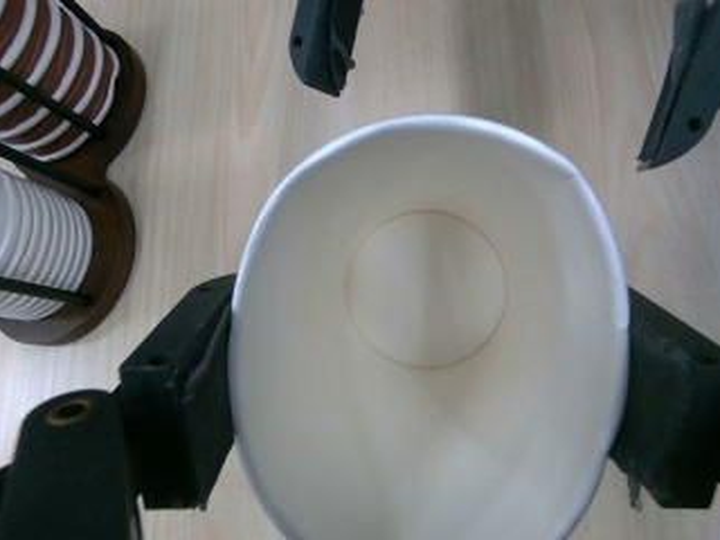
Where along the depth axis is the cup at pixel <428, 338>, counting from the camera, in inches? Number only.
5
Estimate the true distance between the cup at pixel <428, 338> and the spot at <142, 75>. (Unit: inches) Number only.
11
Between the spot at <50, 113> and the spot at <646, 253>, what's the distance, in inches? Number only.
12
Under 2 inches from the camera, the spot at <250, 277>?
No
